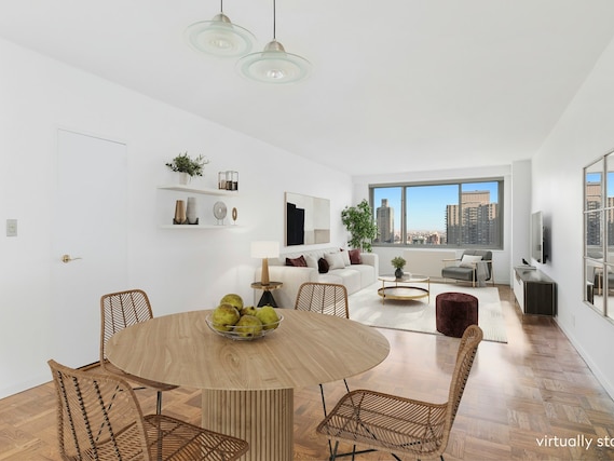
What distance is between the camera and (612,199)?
278cm

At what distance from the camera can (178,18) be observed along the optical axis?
2.50 m

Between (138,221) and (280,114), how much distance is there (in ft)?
6.62

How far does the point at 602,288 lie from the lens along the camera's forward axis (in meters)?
2.95

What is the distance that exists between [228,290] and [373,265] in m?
4.17

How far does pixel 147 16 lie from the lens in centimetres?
247

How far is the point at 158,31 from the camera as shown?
104 inches

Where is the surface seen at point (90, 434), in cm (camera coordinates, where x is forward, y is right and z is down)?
(113, -65, 61)

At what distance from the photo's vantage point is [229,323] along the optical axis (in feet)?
5.12

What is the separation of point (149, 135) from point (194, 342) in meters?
2.98

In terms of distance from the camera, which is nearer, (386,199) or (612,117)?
(612,117)

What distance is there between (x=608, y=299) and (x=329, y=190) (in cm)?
597

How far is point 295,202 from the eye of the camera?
22.2 feet

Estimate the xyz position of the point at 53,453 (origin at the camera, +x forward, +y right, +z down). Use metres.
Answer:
(2.09, -1.40, 1.24)

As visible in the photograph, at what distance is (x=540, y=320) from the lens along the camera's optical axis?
5057 mm

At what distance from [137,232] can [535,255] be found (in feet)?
18.8

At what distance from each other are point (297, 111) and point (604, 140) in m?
2.92

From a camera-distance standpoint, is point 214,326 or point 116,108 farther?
point 116,108

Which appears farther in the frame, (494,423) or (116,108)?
(116,108)

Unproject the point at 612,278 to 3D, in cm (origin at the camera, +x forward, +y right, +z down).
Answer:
(277, 226, 35)

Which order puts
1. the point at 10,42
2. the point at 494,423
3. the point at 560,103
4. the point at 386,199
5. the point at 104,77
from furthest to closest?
the point at 386,199, the point at 560,103, the point at 104,77, the point at 10,42, the point at 494,423

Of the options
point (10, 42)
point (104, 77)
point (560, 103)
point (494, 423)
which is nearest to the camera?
point (494, 423)

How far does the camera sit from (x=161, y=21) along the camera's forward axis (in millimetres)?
2518
